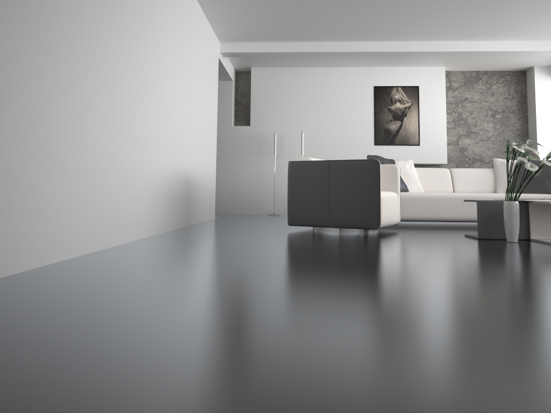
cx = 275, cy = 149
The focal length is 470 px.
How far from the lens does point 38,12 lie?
214 centimetres

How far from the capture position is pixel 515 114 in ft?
26.5

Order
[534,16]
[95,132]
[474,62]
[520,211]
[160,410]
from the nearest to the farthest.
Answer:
[160,410]
[95,132]
[520,211]
[534,16]
[474,62]

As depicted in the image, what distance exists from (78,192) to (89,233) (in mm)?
281

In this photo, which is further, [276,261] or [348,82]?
[348,82]

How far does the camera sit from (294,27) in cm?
615

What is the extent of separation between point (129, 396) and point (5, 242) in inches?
54.6

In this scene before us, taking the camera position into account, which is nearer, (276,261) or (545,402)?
(545,402)

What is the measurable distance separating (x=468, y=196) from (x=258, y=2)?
10.6 ft

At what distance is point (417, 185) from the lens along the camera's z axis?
5.83m

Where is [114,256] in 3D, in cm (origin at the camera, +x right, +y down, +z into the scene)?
(-87, 58, 256)

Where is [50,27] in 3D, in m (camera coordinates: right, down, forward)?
(-1.06, -0.58, 2.24)

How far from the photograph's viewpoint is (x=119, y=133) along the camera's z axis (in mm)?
3088

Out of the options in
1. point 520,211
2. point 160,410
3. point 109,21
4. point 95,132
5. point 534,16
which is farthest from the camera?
point 534,16

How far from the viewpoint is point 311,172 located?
173 inches

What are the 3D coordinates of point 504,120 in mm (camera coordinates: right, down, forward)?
(3907, -502, 8066)

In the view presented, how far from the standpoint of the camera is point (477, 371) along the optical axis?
94 cm

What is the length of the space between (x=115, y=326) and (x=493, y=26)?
20.0 ft

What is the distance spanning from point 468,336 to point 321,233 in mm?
3100

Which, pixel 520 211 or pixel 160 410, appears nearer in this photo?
pixel 160 410

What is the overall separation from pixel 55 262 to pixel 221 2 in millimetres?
3825

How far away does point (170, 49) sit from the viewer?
4.26 m

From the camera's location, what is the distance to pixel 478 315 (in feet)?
4.52
